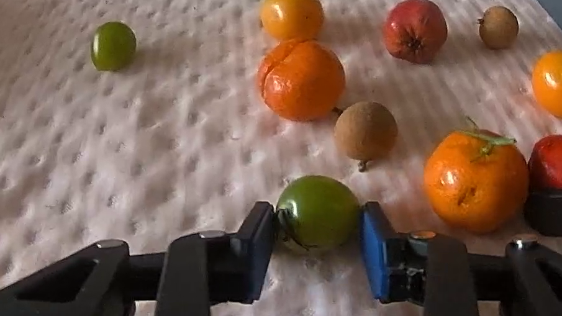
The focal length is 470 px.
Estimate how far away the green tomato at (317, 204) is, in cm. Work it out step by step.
Actual size ≈ 2.6 cm
Endpoints: (317, 175), (317, 253)
Apparent size = 253 - 175 = 78 px
Distance from the camera = focal length × actual size / apparent size = 470 × 2.6 / 78 = 15.7 cm
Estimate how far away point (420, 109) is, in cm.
22.1
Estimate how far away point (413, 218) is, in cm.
17.5
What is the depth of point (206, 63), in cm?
25.4
